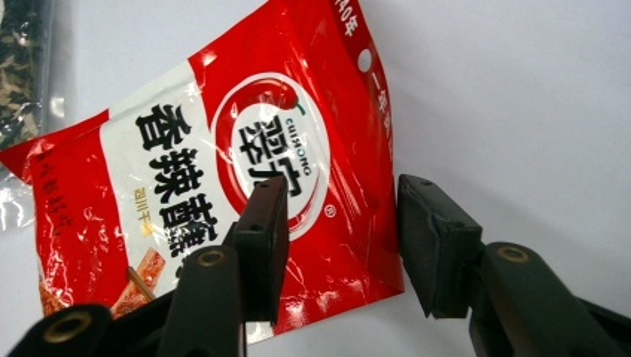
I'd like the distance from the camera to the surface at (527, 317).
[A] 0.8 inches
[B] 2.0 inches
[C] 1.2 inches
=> B
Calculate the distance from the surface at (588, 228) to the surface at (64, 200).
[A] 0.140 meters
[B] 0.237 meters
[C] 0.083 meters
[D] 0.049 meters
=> B
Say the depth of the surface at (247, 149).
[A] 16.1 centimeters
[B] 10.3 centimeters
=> A
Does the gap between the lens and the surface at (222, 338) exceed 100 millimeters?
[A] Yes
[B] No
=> B
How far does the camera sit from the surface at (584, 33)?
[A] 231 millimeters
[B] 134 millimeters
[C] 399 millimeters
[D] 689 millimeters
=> B
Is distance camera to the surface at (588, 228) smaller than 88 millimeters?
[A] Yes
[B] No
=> B
